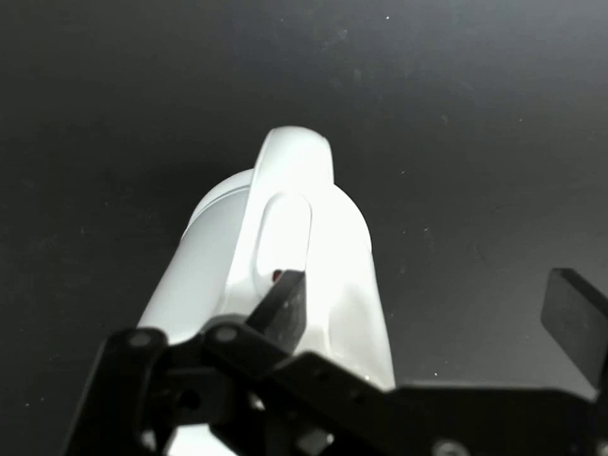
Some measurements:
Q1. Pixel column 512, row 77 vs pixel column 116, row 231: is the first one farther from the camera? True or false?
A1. false

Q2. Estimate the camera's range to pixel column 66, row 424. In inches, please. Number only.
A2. 16.9

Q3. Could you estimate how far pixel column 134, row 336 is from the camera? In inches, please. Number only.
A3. 4.3

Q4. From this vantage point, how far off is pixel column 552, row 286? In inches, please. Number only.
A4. 5.9

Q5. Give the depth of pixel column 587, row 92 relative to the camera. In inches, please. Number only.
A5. 11.9

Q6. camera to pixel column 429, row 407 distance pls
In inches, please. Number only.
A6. 3.5

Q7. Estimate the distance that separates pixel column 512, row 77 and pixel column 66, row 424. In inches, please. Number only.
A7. 18.2

